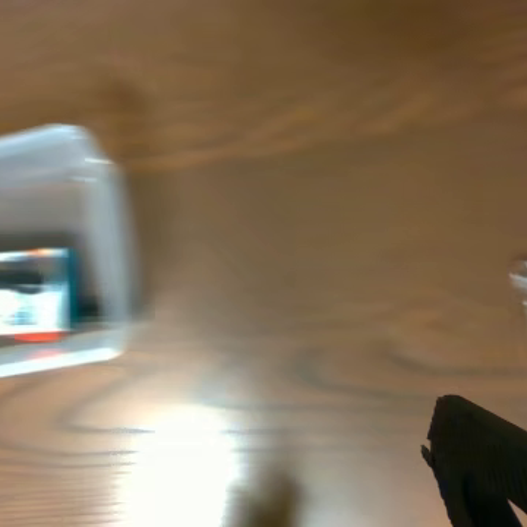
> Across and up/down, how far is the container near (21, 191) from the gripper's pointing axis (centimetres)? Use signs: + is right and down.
-18.0, 6.2
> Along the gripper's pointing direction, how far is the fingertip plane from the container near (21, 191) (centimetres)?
38.9
